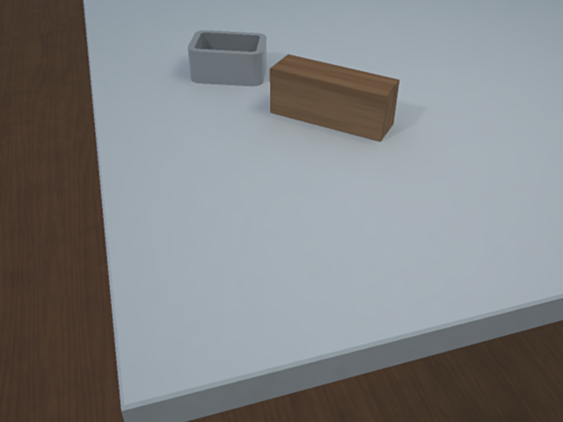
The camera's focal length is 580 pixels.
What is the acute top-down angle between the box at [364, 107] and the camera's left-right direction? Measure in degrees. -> 27 degrees
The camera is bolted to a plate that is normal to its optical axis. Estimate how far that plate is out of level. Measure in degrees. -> 52 degrees
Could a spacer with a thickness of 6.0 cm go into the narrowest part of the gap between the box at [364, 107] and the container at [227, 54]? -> no
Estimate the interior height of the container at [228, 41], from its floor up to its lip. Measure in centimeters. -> 3.0 cm
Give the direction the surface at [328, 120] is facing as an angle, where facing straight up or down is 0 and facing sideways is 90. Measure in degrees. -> 90 degrees
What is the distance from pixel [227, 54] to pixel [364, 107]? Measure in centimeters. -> 17.2 cm
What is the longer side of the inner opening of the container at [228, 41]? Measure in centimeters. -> 6.6 cm
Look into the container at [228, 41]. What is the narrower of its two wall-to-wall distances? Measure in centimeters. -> 4.7 cm
